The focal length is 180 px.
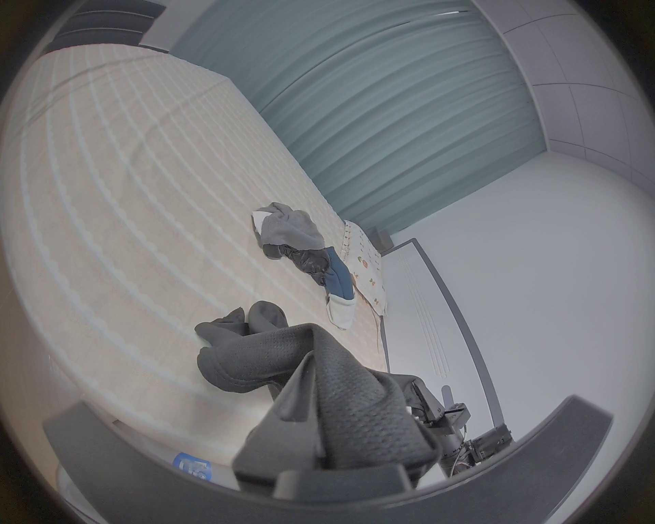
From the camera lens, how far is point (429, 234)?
139.4cm

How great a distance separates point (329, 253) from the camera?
2.182 feet

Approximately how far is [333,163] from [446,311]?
4.670ft

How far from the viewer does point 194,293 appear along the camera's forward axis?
0.275m

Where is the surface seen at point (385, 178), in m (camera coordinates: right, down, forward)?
(0.537, -0.747, 1.474)

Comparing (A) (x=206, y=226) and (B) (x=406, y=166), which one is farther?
(B) (x=406, y=166)

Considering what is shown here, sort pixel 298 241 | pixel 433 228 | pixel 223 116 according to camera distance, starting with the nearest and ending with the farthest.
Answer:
pixel 298 241, pixel 223 116, pixel 433 228

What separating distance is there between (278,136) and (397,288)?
62.45 inches

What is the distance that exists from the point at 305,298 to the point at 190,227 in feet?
1.236

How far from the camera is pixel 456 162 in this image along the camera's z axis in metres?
1.268

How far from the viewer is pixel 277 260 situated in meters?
0.527

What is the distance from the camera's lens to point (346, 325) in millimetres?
632

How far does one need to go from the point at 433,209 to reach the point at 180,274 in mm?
1942

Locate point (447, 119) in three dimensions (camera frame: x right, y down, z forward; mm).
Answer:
(1041, -1220, 1073)

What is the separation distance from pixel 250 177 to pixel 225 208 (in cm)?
23.6

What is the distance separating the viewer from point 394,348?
838mm

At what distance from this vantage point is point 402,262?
131.5 cm

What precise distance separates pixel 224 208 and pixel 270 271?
0.211 meters

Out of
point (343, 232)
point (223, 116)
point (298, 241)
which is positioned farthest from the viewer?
point (343, 232)

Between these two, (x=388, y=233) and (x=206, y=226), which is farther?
(x=388, y=233)

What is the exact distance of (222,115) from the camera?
0.586m

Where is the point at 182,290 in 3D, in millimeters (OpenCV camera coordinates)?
(-254, 51, 256)

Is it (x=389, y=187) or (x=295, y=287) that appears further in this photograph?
(x=389, y=187)
